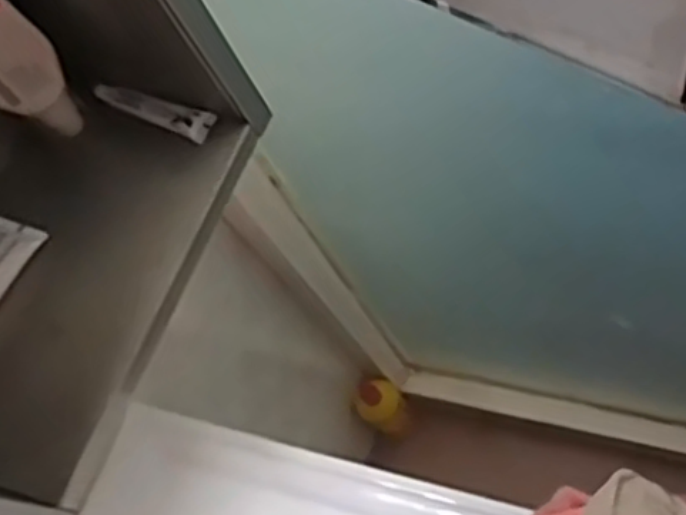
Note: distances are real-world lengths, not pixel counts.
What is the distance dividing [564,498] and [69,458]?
0.26 metres

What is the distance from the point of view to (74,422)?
48.2 centimetres

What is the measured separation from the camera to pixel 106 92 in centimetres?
54.1

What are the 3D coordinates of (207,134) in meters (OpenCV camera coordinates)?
(-0.073, -0.072, 0.526)

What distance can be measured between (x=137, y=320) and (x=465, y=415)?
3.051 ft

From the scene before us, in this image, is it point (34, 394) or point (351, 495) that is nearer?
point (34, 394)

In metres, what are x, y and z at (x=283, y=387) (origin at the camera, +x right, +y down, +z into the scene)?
(-0.054, 0.135, 0.983)

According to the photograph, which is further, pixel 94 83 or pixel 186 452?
pixel 186 452

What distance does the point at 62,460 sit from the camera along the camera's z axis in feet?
1.56

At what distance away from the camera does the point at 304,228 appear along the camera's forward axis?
2.837ft

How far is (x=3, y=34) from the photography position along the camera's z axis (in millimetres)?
467

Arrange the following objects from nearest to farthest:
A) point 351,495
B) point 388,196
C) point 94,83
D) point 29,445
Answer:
1. point 29,445
2. point 94,83
3. point 351,495
4. point 388,196

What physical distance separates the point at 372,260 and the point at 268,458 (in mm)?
292

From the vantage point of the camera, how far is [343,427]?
3.891ft

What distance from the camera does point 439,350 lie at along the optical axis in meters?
1.23

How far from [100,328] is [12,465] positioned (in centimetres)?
7.3

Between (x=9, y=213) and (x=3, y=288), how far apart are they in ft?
0.14

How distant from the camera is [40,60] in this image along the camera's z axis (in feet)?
1.60

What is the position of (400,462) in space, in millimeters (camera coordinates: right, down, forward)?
(96, 307, 1359)

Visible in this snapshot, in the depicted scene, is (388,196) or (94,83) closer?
(94,83)

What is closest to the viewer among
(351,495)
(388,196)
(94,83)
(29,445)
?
(29,445)

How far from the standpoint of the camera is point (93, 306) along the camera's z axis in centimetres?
50.2
